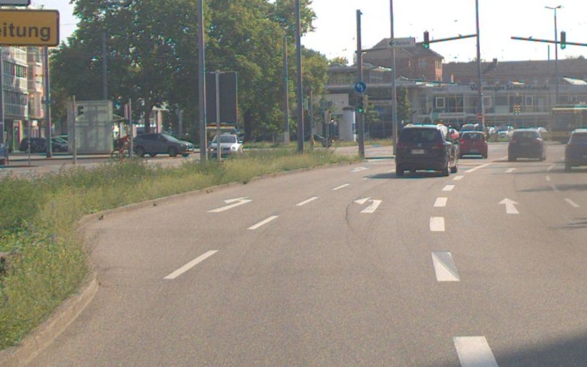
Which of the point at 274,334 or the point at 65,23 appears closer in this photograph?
the point at 274,334

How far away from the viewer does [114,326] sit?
351 inches

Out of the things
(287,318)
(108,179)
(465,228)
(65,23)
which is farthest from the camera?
(108,179)

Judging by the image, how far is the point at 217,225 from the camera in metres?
18.6

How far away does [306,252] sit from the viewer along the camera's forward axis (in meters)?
14.4

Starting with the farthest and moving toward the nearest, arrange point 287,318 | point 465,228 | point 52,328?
point 465,228, point 287,318, point 52,328

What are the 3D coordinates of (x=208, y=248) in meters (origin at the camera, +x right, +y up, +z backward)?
(-1.13, -0.83, -15.00)

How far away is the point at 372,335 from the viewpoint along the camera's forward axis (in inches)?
327

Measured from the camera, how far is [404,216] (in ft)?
66.9

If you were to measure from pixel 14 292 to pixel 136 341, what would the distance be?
1030 mm

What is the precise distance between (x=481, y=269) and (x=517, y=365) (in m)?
5.24

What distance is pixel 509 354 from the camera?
7589 mm

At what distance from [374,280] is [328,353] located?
3.78 m

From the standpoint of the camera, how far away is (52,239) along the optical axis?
1307 centimetres

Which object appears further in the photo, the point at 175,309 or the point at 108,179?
the point at 108,179

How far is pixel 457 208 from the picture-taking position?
2200 centimetres

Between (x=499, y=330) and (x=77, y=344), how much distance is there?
3180mm

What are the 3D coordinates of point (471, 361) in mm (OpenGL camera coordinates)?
(1234, -1175, -7520)

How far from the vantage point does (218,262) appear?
13455 millimetres

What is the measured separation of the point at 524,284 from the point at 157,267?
14.3 ft

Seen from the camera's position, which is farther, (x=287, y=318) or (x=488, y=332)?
(x=287, y=318)

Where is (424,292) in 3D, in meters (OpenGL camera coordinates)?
(1.28, -1.02, -10.69)

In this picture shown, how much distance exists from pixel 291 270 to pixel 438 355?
4869 mm
